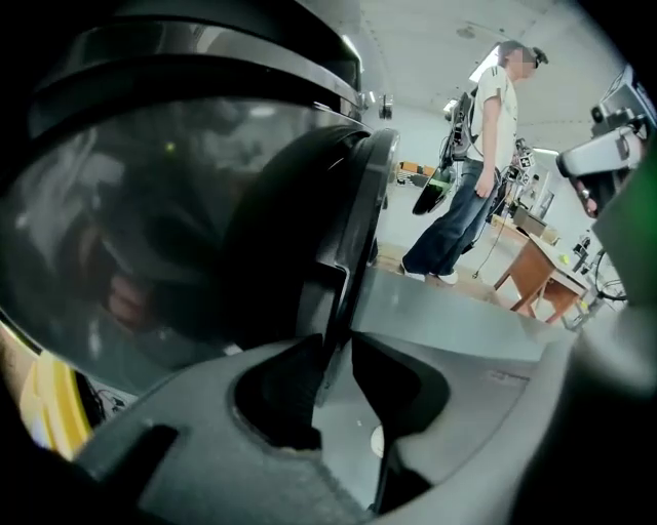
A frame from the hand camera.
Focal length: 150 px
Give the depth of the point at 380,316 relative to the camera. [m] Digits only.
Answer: 0.746
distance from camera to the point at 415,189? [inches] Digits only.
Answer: 157.3
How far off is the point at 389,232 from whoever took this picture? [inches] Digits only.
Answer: 78.9
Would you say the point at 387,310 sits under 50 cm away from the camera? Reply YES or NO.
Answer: NO.
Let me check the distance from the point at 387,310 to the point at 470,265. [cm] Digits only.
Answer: 150.3
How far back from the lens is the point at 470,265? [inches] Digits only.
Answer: 56.8
